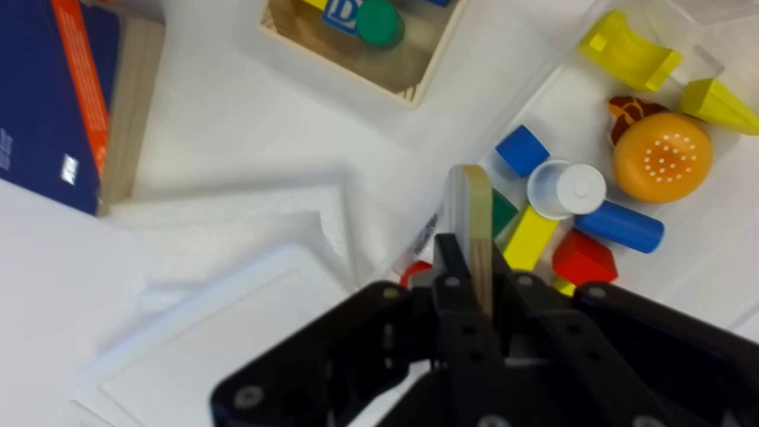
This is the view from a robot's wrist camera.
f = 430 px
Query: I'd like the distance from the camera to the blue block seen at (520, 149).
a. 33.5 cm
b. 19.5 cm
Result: a
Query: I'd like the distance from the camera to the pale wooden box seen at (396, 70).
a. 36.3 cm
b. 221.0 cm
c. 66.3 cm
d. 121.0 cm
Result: a
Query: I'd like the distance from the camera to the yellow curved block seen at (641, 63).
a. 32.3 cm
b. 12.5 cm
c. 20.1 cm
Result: a
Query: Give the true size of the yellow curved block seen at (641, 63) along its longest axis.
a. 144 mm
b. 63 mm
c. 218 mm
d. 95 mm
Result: b
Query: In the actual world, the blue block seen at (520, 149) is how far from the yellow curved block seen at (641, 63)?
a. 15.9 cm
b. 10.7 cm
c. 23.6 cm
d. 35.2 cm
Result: b
